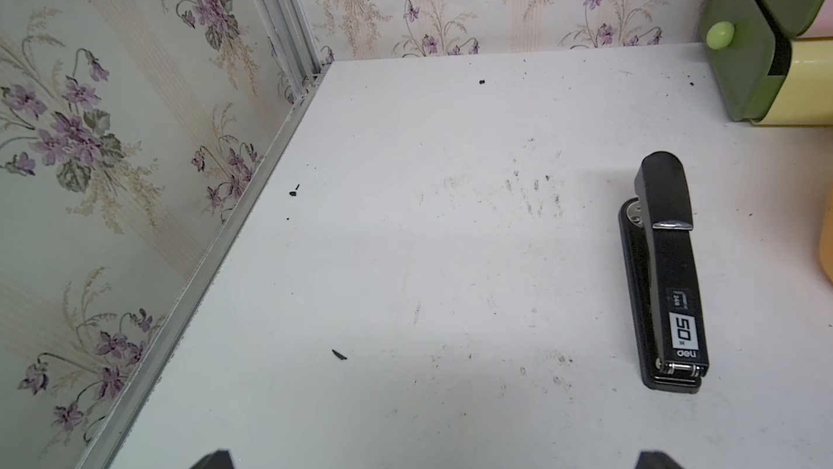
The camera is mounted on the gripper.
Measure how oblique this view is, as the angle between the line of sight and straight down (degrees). ~42°
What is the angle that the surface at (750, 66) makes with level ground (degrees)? ~89°
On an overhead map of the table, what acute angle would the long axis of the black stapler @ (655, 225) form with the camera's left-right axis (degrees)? ~80°
